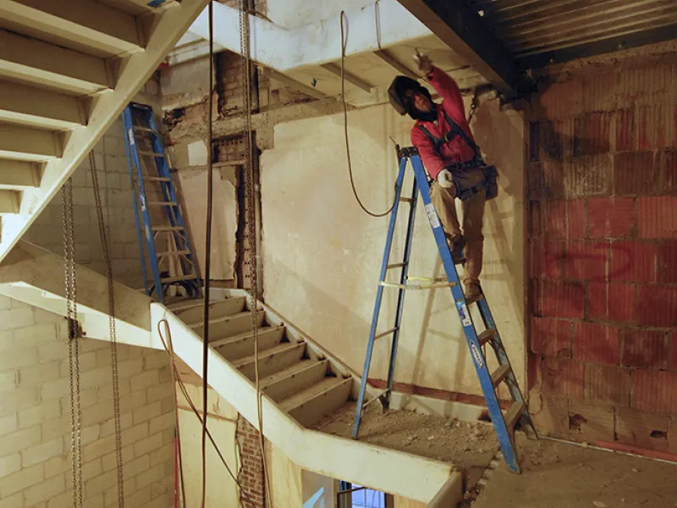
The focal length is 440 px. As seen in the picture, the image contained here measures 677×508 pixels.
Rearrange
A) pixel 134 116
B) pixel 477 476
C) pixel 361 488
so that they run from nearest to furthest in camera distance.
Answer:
pixel 477 476, pixel 361 488, pixel 134 116

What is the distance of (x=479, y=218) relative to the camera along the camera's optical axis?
8.94ft

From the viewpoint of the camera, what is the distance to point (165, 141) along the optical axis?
15.3 feet

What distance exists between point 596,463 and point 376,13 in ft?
9.14

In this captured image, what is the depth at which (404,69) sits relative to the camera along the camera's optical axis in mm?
2805

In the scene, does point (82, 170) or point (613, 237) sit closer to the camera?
point (613, 237)

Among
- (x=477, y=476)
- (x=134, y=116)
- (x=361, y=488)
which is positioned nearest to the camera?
(x=477, y=476)

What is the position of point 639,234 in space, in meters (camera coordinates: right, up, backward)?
(1.73, 0.11, -2.55)

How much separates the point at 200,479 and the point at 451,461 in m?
3.01

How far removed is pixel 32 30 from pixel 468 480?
2894mm

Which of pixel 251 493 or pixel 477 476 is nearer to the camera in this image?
pixel 477 476

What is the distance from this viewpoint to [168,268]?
15.1 feet

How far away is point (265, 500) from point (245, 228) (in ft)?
8.19

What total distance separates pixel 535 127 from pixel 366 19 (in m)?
1.25

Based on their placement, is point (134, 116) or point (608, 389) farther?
point (134, 116)

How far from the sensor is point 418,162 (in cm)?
251

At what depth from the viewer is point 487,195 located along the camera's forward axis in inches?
110

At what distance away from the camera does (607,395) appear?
2691mm

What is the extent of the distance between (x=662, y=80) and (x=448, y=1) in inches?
55.0

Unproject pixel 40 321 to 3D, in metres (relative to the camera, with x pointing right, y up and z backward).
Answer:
(-2.57, -0.58, -3.83)

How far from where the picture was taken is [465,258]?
2.70 meters

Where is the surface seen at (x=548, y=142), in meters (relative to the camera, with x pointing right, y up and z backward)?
(1.31, 0.69, -2.76)

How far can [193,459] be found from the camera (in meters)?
4.57
